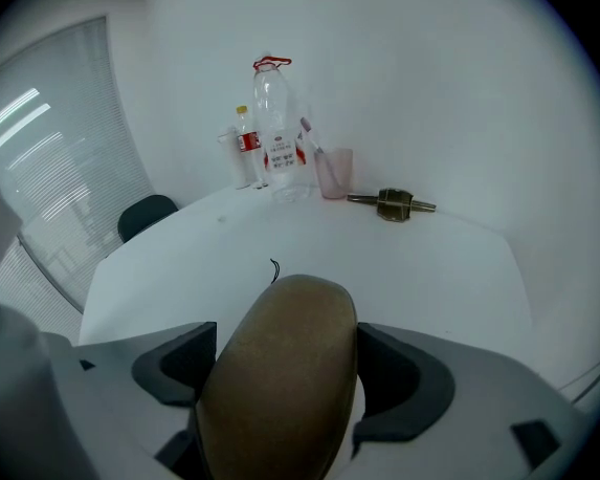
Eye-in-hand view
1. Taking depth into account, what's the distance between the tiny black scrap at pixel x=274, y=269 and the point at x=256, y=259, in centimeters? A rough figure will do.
4
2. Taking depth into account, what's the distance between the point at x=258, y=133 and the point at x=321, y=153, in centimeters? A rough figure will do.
21
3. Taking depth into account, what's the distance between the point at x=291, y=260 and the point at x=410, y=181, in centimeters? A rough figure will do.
27
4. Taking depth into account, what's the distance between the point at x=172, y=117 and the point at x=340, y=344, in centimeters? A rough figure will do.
102
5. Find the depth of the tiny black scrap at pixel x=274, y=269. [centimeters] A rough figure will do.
20
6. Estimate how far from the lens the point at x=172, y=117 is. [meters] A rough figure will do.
0.52
